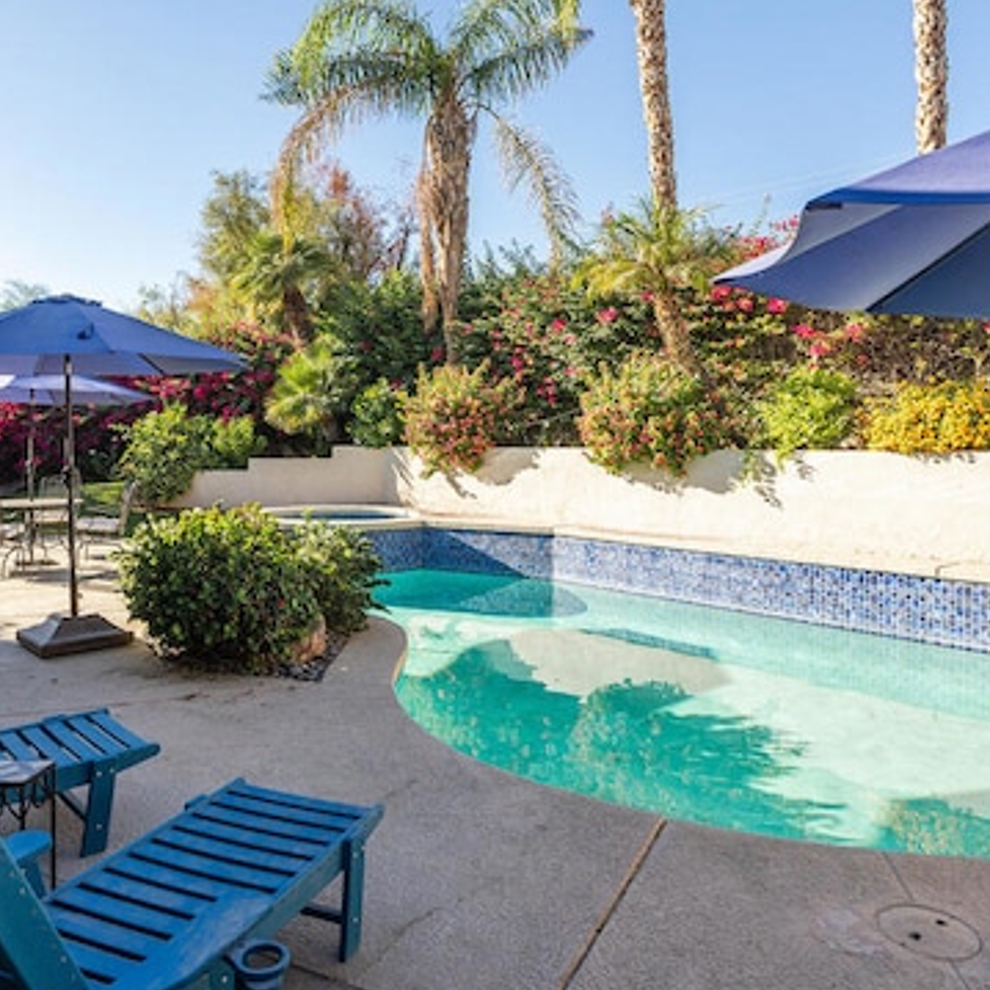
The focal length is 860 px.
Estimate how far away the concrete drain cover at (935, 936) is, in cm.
272.3
